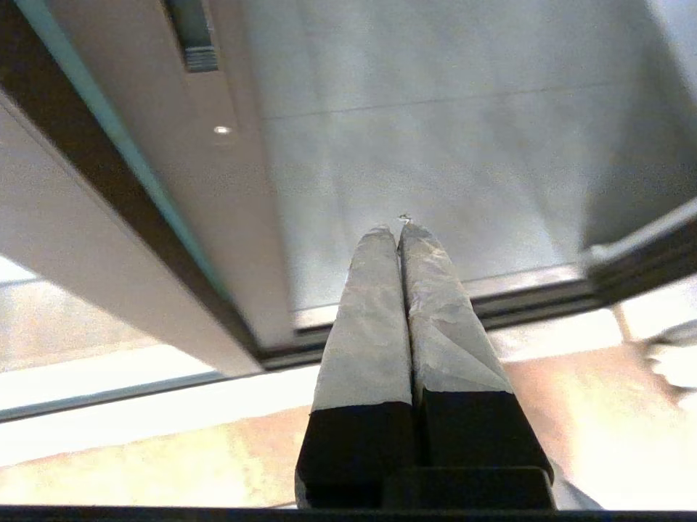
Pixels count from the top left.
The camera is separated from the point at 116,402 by 118 centimeters.
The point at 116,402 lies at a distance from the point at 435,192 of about 102 centimeters.
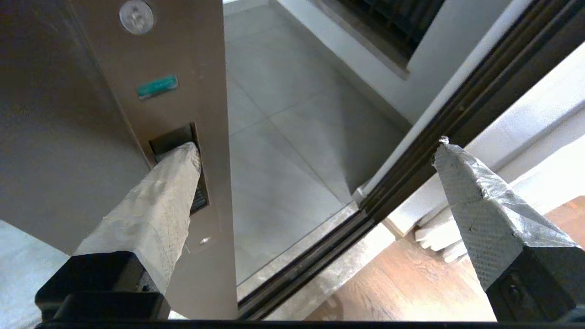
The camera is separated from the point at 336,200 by 134 centimeters.
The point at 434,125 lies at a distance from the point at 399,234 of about 60 centimeters.
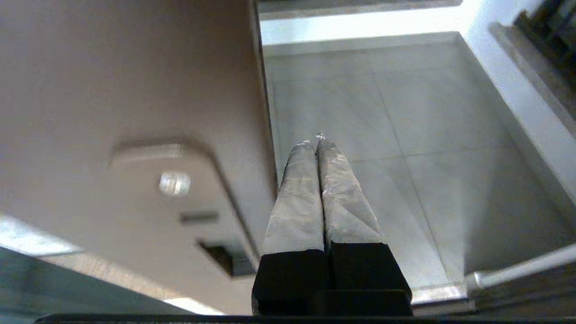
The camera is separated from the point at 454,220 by 123 centimeters.
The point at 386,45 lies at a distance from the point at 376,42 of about 6 centimeters.
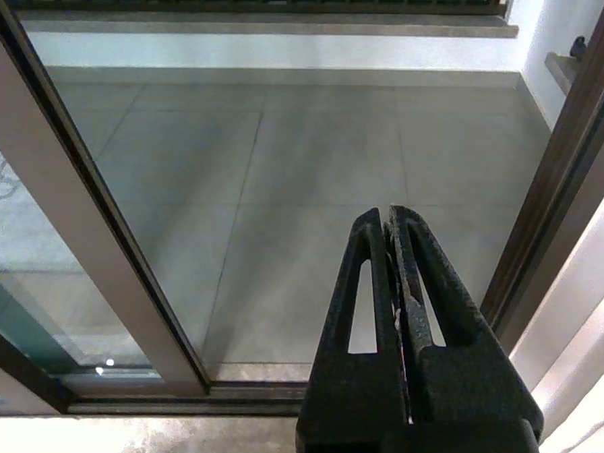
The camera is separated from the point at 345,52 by 187 centimeters.
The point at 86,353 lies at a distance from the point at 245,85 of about 130 centimeters.
